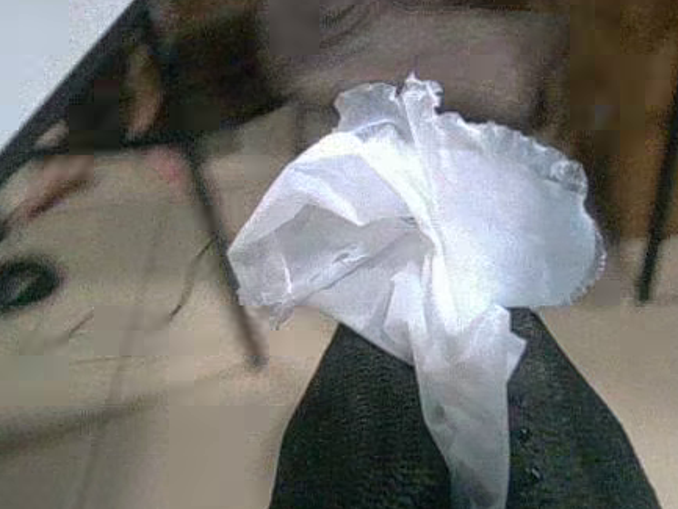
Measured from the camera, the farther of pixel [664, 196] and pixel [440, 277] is pixel [664, 196].
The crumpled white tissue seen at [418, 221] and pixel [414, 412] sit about 24 mm from each other.
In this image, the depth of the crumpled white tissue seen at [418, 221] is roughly 78 mm.
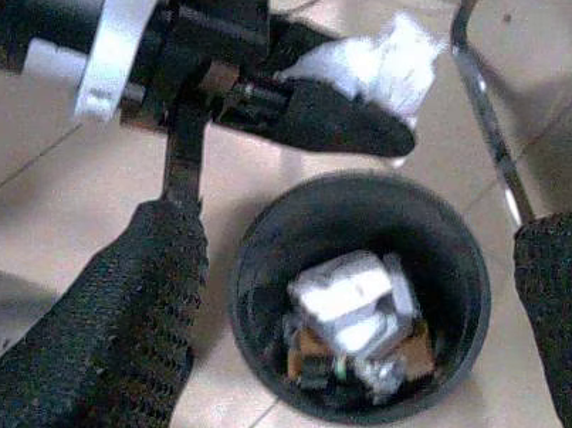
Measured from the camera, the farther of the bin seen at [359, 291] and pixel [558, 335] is the bin seen at [359, 291].
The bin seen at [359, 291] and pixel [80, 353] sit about 600 mm from each other.
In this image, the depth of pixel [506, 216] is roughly 773 mm.
